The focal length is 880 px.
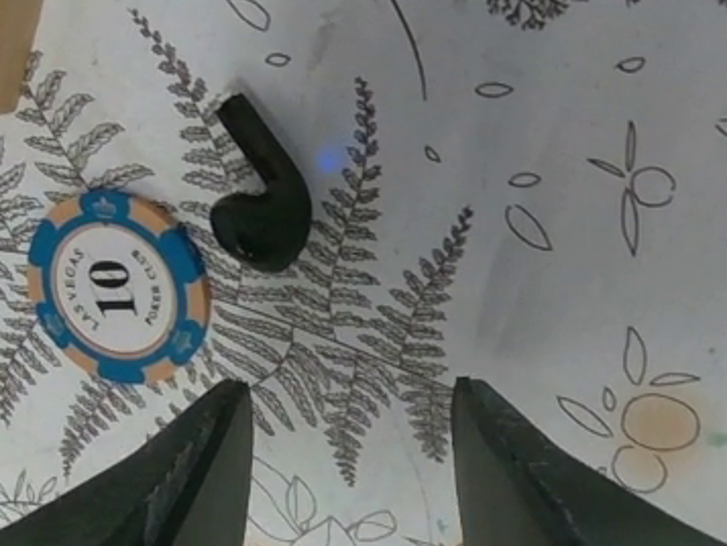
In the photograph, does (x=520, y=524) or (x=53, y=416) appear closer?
(x=520, y=524)

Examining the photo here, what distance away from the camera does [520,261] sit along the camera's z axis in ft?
0.495

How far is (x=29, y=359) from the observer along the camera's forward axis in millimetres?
188

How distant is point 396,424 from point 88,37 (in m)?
0.091

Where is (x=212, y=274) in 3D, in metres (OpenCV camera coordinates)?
(-0.029, 0.000, 0.169)

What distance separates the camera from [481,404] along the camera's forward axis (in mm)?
130

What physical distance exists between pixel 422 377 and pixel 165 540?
0.084 metres

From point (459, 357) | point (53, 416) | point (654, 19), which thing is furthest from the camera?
point (53, 416)

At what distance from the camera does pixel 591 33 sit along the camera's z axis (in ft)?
0.448

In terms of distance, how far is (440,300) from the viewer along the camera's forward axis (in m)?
0.157

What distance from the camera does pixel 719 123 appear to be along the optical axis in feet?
0.443

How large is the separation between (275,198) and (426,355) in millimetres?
39

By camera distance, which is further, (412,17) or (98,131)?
(98,131)

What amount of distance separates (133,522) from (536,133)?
90 millimetres

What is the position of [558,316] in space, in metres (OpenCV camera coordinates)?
(0.034, 0.008, 0.152)

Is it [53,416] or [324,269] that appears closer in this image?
[324,269]

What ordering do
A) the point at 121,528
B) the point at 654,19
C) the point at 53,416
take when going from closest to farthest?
1. the point at 121,528
2. the point at 654,19
3. the point at 53,416

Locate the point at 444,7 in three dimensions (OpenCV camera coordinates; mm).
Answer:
(13, -42, 141)

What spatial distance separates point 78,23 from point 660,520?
130 mm

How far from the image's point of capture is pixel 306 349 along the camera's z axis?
0.168 metres

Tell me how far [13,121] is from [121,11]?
0.109ft

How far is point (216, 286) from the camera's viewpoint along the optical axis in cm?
16.9

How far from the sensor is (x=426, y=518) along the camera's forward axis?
0.172 meters
